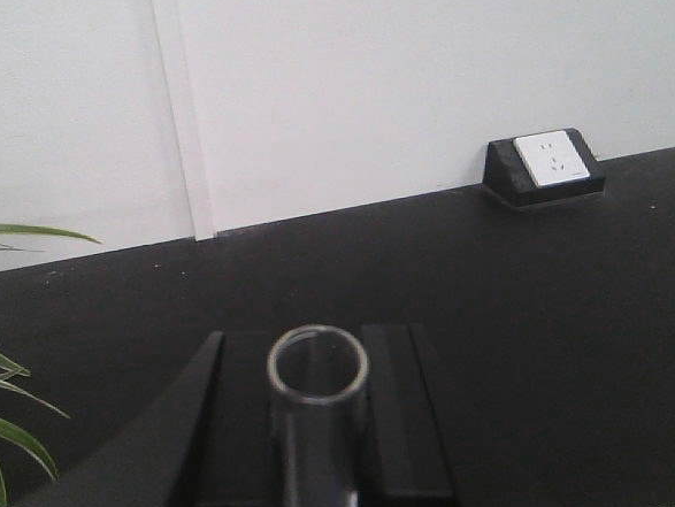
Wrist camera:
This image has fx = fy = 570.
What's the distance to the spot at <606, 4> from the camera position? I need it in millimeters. approximately 798 millimeters
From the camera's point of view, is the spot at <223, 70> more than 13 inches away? yes
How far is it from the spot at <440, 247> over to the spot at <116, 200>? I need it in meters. approximately 0.421 meters
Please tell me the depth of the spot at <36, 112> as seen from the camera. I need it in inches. approximately 24.9 inches
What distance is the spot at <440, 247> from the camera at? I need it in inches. approximately 29.0 inches
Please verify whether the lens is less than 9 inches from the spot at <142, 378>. no
